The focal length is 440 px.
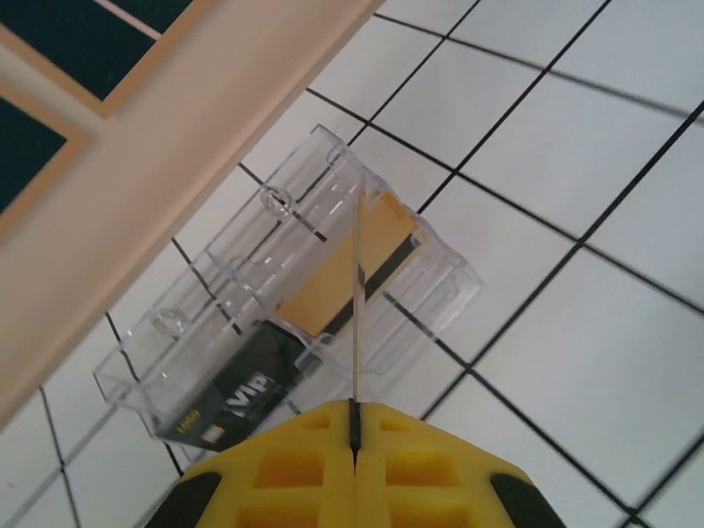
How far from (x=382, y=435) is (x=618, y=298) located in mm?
213

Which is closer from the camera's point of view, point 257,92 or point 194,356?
point 194,356

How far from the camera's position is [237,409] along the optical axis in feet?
0.859

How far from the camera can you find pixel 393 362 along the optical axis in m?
0.278

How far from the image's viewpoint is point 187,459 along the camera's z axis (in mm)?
320

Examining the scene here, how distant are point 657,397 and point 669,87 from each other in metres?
0.191

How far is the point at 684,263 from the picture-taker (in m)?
0.228

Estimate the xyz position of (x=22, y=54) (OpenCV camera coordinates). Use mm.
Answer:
(-241, -156, 317)

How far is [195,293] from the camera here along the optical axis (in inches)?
15.12

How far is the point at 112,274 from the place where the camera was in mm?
438

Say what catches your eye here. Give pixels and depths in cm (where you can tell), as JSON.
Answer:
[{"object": "black card", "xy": [237, 386], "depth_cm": 25.4}, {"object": "clear box", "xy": [219, 330]}]

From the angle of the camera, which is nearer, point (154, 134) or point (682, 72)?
point (682, 72)

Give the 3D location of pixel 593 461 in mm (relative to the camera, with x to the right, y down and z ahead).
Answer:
(120, 96, 212)

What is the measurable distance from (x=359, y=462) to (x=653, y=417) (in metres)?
0.208

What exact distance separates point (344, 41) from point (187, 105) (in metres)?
0.166

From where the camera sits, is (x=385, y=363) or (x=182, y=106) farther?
(x=182, y=106)

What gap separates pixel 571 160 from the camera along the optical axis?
10.95 inches

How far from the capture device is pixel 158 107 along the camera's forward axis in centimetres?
38.9
